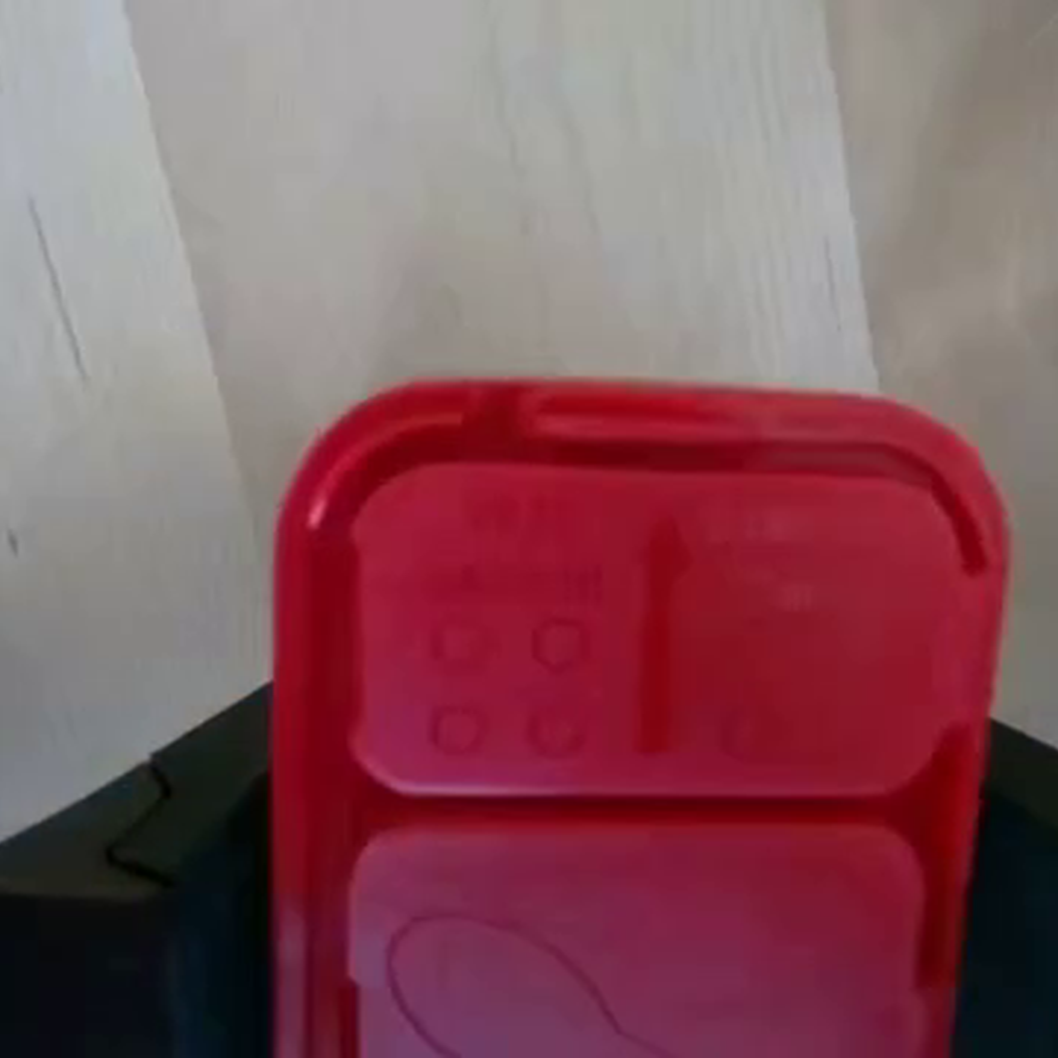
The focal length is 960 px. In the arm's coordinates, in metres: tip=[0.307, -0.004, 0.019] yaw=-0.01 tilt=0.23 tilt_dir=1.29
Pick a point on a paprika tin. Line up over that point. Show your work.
Paprika tin: pixel (642, 706)
Where the gripper would land: (594, 686)
Error right in the image: about -0.005 m (as if seen from straight overhead; perspective puts the point's pixel right of the landing spot)
Error up in the image: about 0.014 m (as if seen from straight overhead; perspective puts the point's pixel below the landing spot)
Image right, in the arm's axes = (cos(yaw), sin(yaw)) = (cos(-0.01), sin(-0.01)) = (1.000, -0.010)
Image up, in the arm's axes = (-sin(yaw), cos(yaw)) = (0.010, 1.000)
Move = error right * image right + error up * image up = -0.005 * (1.000, -0.010) + 0.014 * (0.010, 1.000) = (-0.005, 0.014) m
Goal = tip + move = (0.307, -0.004) + (-0.005, 0.014) = (0.302, 0.010) m
Length of the move = sqrt((-0.005)^2 + 0.014^2) = 0.015 m
Lined up before moving (within 0.02 m)? 0.015 < 0.02, so yes
